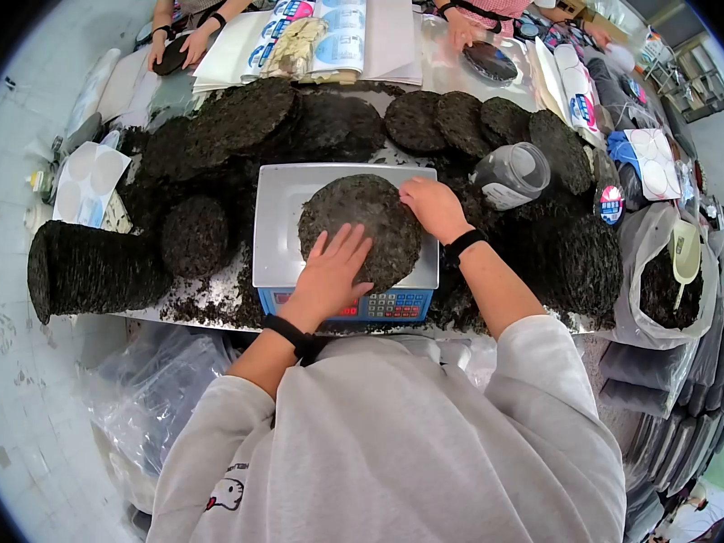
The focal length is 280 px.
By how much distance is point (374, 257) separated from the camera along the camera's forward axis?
462 mm

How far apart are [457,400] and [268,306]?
1.289 ft

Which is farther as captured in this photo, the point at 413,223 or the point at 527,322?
the point at 413,223

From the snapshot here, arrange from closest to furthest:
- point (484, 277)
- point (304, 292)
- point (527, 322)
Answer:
point (527, 322), point (484, 277), point (304, 292)

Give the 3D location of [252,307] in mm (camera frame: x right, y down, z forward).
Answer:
(-267, 86, 639)

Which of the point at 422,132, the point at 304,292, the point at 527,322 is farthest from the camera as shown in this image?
the point at 422,132

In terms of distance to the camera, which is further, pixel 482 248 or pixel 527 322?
pixel 482 248

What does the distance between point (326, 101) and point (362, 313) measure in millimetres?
529

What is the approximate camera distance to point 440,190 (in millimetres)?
413

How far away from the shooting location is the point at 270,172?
0.47 meters

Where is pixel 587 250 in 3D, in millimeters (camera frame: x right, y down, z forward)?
(441, -50, 413)

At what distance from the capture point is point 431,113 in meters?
0.64

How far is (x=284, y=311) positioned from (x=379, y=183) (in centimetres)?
26.3

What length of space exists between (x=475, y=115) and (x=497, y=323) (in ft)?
1.96

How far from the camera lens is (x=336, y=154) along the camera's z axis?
644mm

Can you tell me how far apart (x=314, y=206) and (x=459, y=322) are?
46.8 centimetres

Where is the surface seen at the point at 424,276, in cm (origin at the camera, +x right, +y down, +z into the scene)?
(11.5, 1.0, 50.1)

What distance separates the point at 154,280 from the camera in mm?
586

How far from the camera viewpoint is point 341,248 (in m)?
0.44

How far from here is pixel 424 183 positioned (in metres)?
0.42

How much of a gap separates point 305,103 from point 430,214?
44.4 centimetres

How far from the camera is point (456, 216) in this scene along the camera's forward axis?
0.39m
